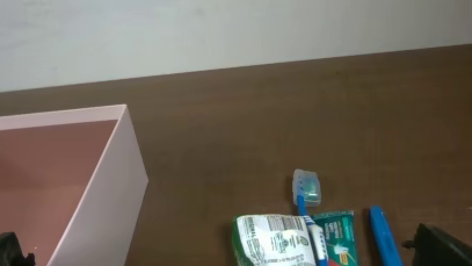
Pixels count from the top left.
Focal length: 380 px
- Would at least one of these be false in the camera view: 'the toothpaste tube at (334, 221) is left of the gripper', 'the gripper is right of the toothpaste tube at (334, 221)'?
- Yes
- Suppose the picture were reflected as in a mirror. Where would the toothpaste tube at (334, 221) sit relative to the gripper, right or left?
- Left
